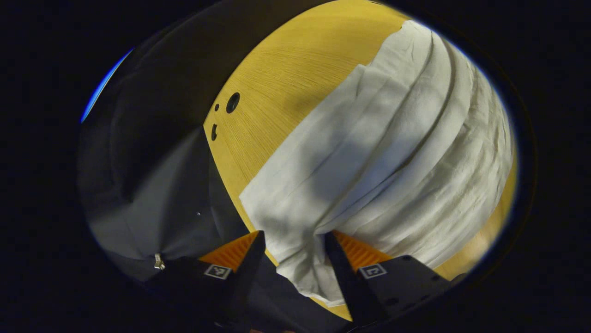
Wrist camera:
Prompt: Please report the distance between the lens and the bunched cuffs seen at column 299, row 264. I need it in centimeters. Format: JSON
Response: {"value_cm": 13.6}

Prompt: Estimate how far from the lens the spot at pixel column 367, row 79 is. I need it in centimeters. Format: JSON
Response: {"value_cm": 12.1}

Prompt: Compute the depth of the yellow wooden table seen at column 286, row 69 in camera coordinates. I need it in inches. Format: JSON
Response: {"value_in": 8.2}

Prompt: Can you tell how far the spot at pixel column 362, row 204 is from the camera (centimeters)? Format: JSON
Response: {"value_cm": 11.6}

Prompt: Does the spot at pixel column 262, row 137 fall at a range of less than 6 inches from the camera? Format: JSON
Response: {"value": false}

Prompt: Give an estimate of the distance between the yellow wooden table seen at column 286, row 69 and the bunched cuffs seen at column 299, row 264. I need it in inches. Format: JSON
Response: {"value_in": 13.1}

